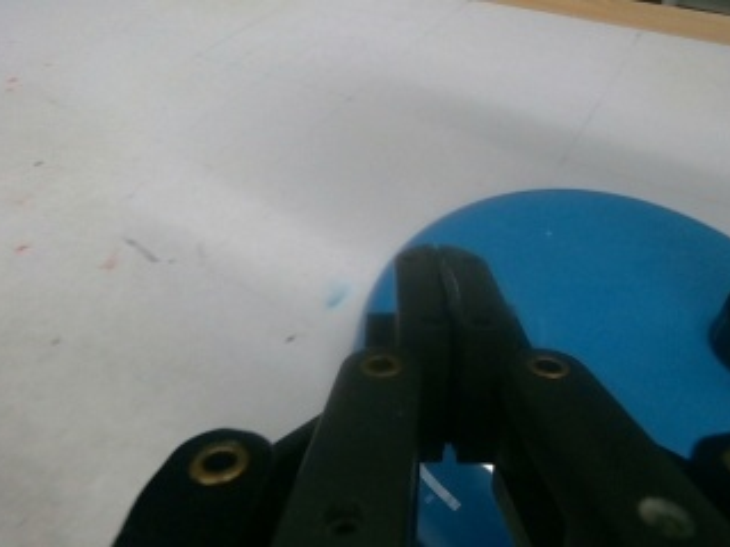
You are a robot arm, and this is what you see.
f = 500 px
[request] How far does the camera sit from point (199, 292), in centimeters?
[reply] 19.2 cm
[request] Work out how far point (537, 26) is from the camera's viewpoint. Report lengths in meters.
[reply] 0.325 m
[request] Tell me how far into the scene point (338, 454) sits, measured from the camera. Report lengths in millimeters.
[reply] 57 mm
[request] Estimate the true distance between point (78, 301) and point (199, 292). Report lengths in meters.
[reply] 0.046 m
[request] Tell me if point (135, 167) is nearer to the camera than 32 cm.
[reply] Yes
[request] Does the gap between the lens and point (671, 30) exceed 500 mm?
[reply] No
